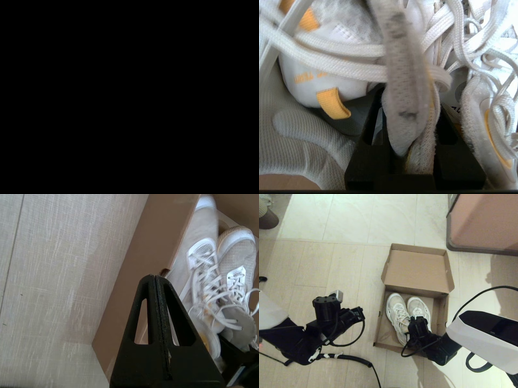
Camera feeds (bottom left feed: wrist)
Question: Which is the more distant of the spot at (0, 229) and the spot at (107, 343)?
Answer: the spot at (107, 343)

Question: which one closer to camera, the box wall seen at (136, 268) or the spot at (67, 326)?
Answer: the box wall seen at (136, 268)

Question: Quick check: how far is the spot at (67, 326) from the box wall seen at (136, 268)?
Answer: 14.4 cm

